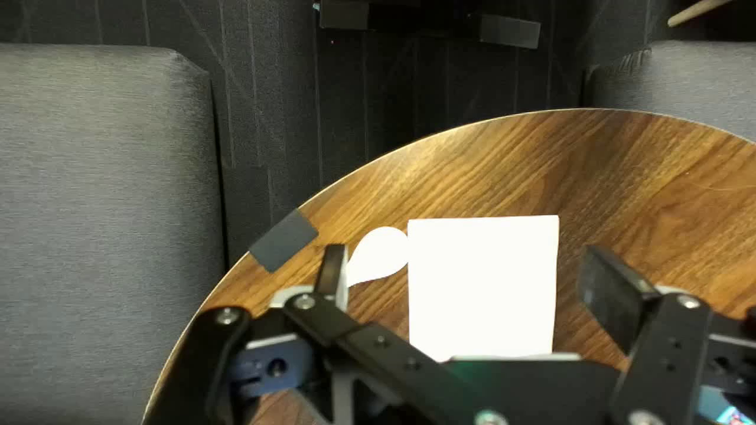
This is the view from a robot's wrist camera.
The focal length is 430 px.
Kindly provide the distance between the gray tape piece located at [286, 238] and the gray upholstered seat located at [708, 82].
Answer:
It's about 43.5 inches.
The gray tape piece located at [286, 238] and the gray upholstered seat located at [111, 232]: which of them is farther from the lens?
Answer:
The gray upholstered seat, it's more distant.
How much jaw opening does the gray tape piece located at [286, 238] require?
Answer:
1.0 inches or so.
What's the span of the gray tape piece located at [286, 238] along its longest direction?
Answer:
It comes to about 2.0 inches.
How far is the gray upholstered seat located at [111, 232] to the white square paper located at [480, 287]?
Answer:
approx 35.1 inches
